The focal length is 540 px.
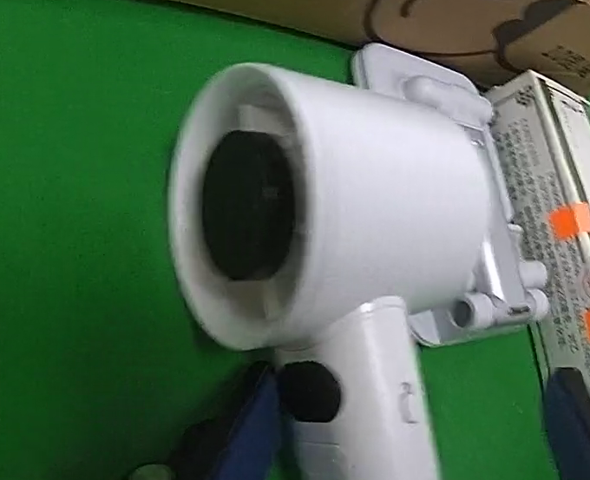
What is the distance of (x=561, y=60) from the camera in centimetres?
20.1

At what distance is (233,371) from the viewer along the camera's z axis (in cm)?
12.5

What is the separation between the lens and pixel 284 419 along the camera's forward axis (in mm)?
121

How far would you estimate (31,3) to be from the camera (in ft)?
0.391

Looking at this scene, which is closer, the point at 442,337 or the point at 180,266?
the point at 180,266

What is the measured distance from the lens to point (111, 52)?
0.130 metres

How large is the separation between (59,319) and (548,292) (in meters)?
0.181

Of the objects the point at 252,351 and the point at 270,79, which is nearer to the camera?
the point at 270,79

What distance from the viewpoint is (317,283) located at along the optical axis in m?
0.099

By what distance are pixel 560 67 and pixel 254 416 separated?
200 millimetres

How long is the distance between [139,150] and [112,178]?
11mm

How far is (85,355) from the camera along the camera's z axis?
0.351 ft

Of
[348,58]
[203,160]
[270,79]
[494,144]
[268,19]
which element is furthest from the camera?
[494,144]

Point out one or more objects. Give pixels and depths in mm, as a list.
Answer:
- white plastic handheld hair dryer (322, 240): 97 mm

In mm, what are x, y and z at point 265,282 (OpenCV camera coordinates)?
(-6, 8, 107)

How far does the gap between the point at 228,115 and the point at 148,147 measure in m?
0.025

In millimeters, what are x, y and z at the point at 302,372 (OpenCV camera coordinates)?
(1, 28, 109)

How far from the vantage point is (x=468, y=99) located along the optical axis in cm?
19.8
